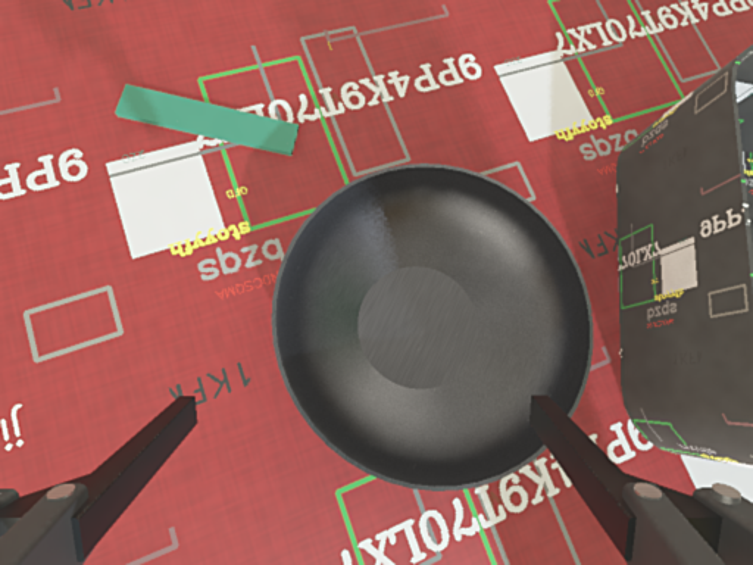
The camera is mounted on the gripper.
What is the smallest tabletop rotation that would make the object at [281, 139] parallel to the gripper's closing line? about 11 degrees
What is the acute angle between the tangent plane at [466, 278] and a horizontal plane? about 24 degrees
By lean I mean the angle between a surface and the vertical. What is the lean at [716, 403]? about 0 degrees
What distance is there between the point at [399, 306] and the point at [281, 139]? about 12.1 centimeters
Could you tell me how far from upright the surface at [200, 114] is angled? about 90 degrees
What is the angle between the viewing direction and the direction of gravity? about 15 degrees
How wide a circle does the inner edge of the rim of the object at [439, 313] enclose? about 14.8 centimeters
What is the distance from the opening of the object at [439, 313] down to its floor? about 4.3 centimeters
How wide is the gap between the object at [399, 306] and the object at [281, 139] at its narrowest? about 5.9 centimeters
